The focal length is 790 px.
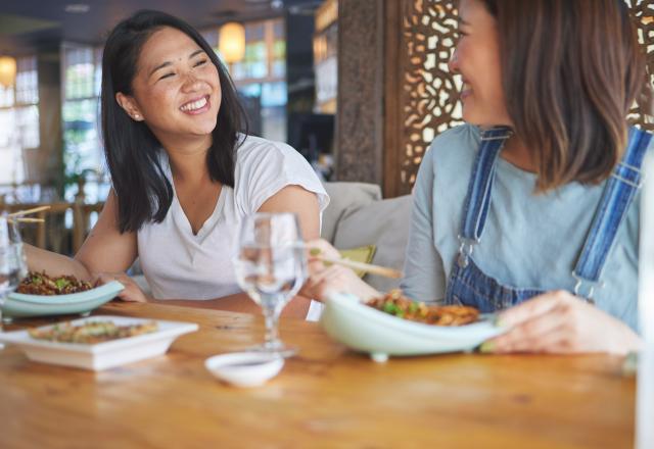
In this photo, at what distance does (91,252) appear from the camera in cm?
245

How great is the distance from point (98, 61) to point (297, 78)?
3.69 m

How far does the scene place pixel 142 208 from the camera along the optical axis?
7.77ft

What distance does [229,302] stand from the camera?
2.13 m

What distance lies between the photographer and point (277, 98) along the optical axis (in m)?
11.2

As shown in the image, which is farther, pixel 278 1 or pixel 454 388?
pixel 278 1

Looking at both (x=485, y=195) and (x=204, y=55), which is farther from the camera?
(x=204, y=55)

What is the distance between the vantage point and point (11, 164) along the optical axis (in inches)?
531

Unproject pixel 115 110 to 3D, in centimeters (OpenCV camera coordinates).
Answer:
(-68, -37, 254)

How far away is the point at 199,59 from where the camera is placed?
2.38 meters

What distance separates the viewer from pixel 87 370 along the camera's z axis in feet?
3.82

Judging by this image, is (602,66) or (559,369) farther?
(602,66)

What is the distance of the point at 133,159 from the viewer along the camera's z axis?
2488mm

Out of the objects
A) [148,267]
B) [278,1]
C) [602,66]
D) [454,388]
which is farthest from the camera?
[278,1]

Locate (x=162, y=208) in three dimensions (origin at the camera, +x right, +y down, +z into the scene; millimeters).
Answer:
(-491, -47, 2371)

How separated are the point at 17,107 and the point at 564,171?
43.4 ft

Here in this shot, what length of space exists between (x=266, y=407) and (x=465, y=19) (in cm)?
94

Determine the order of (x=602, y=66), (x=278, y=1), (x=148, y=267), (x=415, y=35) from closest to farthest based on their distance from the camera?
(x=602, y=66) → (x=148, y=267) → (x=415, y=35) → (x=278, y=1)

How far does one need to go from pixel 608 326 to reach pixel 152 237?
1.52m

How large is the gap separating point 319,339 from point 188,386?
1.06 feet

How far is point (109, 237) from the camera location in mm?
2461

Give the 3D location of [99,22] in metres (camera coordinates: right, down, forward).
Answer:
(-3.13, -2.78, 10.91)

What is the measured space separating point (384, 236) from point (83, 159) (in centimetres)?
980
